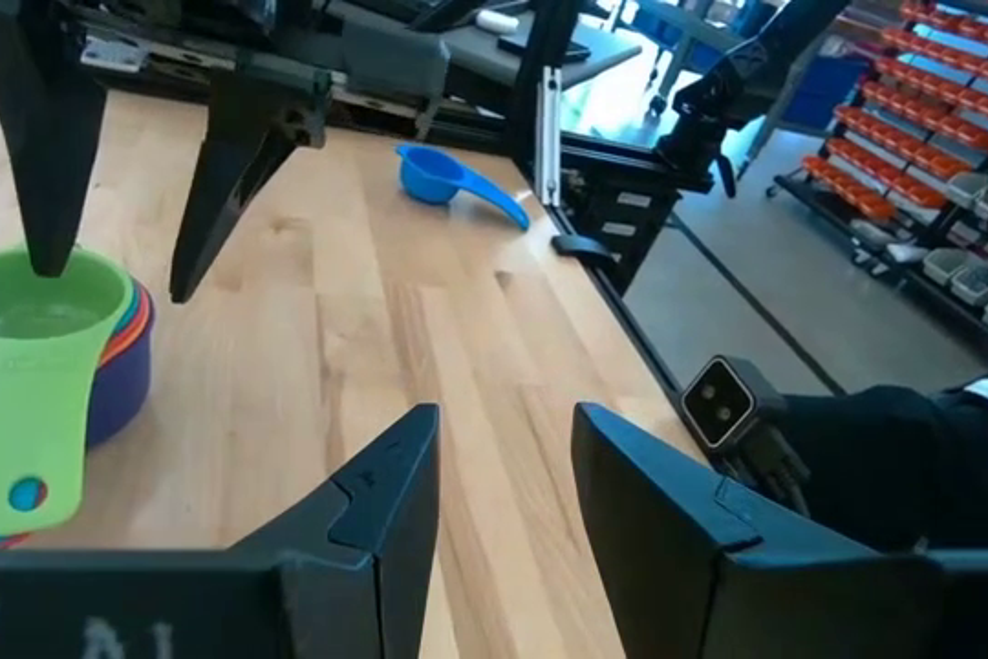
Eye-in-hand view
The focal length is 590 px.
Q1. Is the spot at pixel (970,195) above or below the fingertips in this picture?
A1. The spot at pixel (970,195) appears above the fingertips in the picture.

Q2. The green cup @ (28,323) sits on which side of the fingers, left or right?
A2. The answer is left.

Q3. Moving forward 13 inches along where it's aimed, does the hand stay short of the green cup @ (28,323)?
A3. No.

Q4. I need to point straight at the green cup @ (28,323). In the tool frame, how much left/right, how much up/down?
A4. It's 7.6 inches left and 1.0 inches down in the gripper's frame.

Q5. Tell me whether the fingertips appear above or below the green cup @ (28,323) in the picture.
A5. In the picture, the fingertips are below the green cup @ (28,323).

